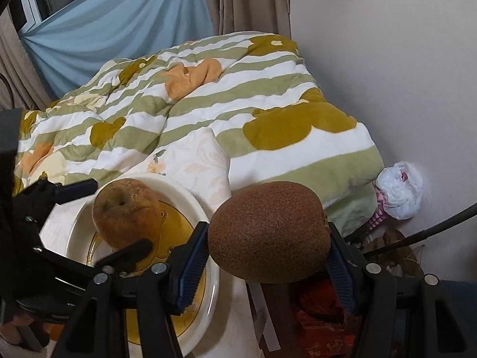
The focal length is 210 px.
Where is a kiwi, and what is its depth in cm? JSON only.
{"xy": [268, 233], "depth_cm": 8.7}
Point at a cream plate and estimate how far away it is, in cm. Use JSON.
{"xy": [207, 294], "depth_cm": 14.4}
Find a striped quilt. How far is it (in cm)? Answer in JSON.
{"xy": [247, 87], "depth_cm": 61.2}
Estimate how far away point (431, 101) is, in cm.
35.7
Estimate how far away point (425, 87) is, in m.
0.362
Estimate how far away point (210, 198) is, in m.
0.205
